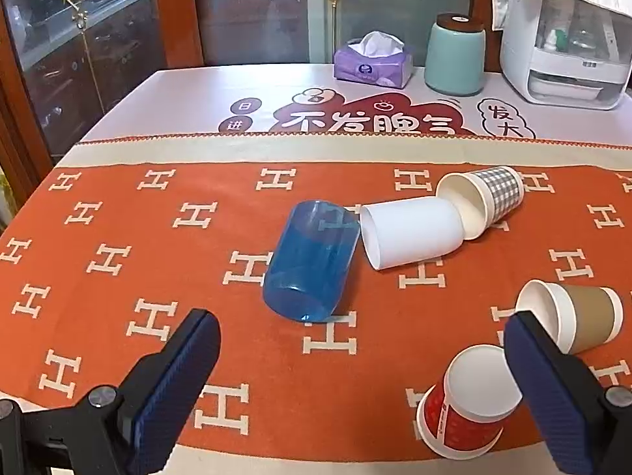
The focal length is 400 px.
Q: Turn the photo upside down with a half-turn. Is the blue plastic cup at column 313, row 260 then to the left or right of the checked cup at column 482, row 198?
A: right
Q: If the camera faces along -z, as in OpenGL, which would have the smaller z coordinate, the checked cup at column 482, row 198 or the teal canister?
A: the teal canister
Q: Sliding a ruler held flat across the picture from its top edge downward, which of the blue plastic cup at column 313, row 260 or the teal canister does the ruler reach first?
A: the teal canister
Q: If a vertical crop line were drawn between the blue plastic cup at column 313, row 260 and the white cup at column 414, row 233, which side, left or right, should you keep to retain the blue plastic cup at column 313, row 260?
A: left
Q: Flicking between left and right images of a stereo camera here, which would appear to jump more: the blue plastic cup at column 313, row 260 or the teal canister?
A: the blue plastic cup
Q: Turn this photo 90° to the right: does the white cup at column 414, row 233 end up below or above the brown-sleeved cup at column 573, row 315?
A: above
